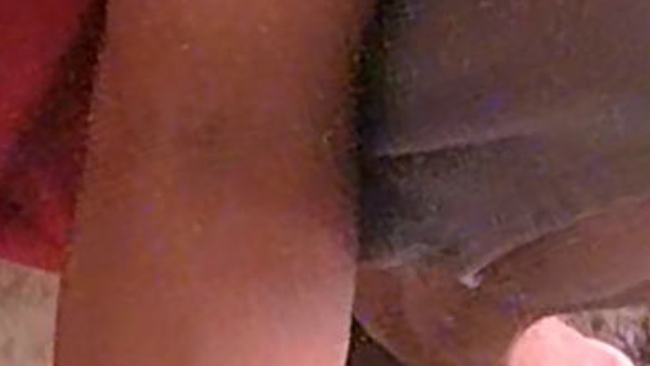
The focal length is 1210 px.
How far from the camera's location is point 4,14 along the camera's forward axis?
344 mm

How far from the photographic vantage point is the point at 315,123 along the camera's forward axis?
11.77 inches

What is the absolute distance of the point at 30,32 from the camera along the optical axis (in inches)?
13.67

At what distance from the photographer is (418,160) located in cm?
29.4

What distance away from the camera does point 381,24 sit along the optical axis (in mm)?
288

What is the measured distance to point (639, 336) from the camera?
0.65 metres

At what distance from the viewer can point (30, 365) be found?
0.54m
